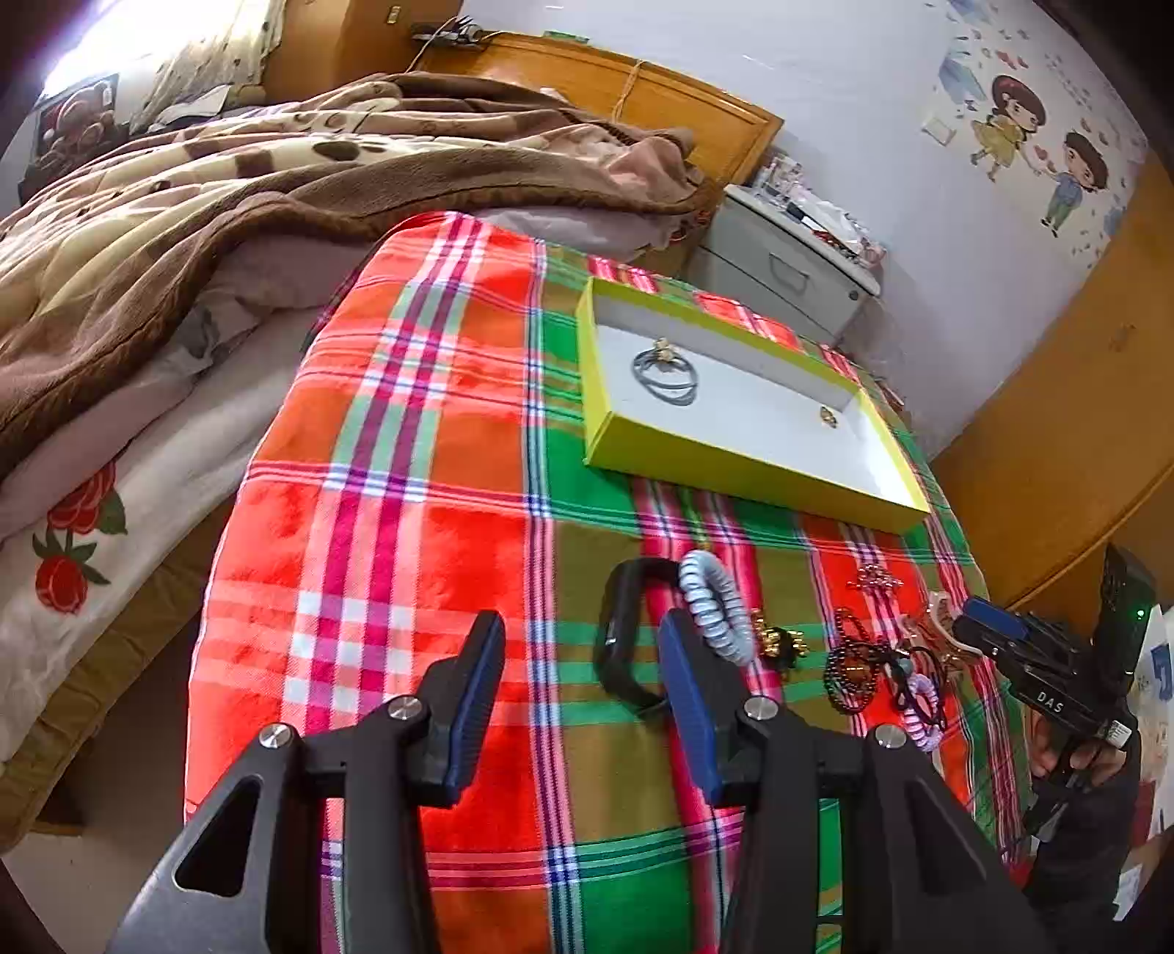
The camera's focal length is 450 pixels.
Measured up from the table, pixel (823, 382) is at 1.8 cm.
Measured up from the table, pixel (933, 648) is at 1.6 cm.
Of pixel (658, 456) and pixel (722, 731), pixel (722, 731) is higher.
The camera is 15.0 cm above the table.
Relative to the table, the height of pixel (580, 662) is 0.0 cm.
